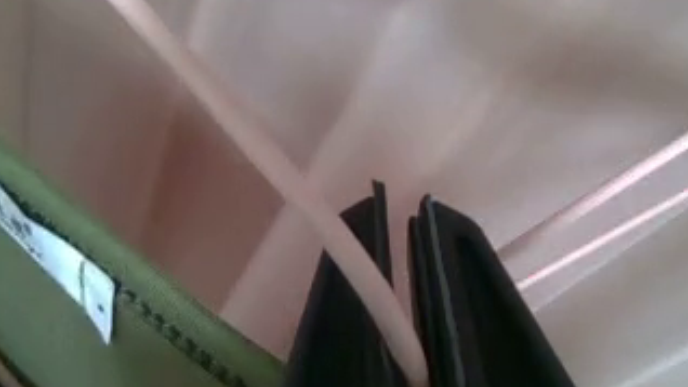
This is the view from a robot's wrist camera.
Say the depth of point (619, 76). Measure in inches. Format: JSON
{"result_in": 16.9}
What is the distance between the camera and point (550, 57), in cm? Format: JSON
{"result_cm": 42.5}
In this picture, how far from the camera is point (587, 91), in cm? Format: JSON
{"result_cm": 44.3}
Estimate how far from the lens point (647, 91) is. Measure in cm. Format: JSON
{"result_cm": 43.4}
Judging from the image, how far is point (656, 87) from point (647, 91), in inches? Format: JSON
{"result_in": 0.2}
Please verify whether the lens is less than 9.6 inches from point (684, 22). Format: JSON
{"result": false}
